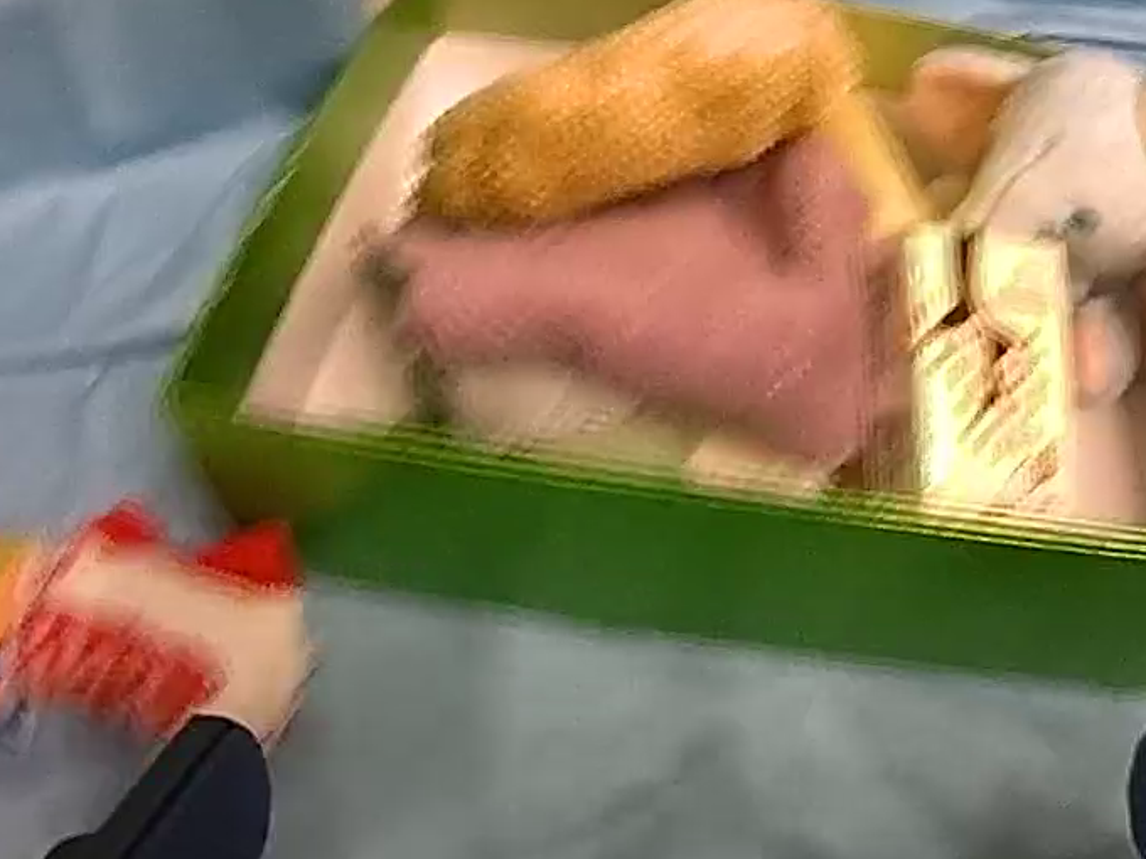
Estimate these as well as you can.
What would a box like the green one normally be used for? It is normally used for holding and storing things.
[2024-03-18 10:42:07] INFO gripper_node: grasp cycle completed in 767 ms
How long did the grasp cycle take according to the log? The grasp cycle took 767 ms.
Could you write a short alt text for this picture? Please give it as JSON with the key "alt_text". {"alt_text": "Blurry view of soft toys in an open green box on a bluish-grey cloth, with a red and cream item beside it"}
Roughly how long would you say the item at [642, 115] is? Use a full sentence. The true length of the item at [642, 115], not its pixel size, is 4.2in.
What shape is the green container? Rectangular, with straight sides
